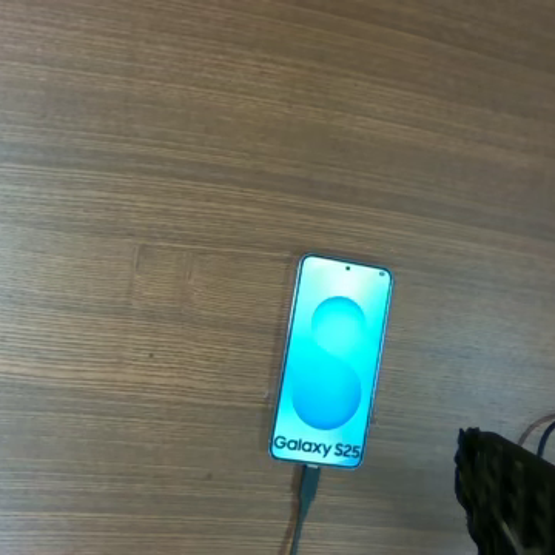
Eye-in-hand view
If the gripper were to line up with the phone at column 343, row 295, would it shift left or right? Right
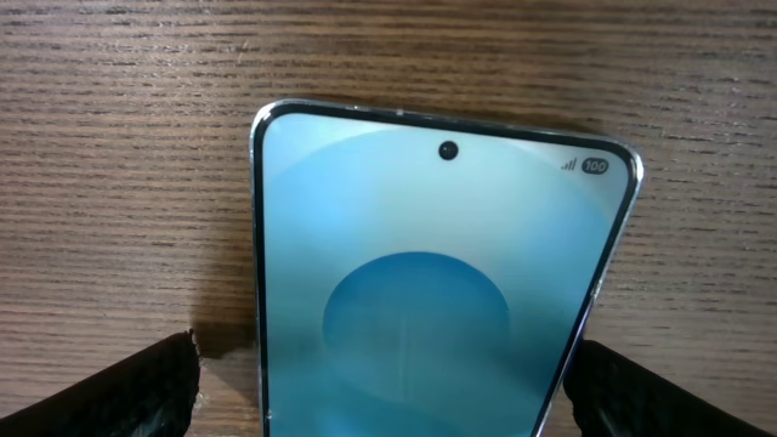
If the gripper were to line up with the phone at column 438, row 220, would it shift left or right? Right
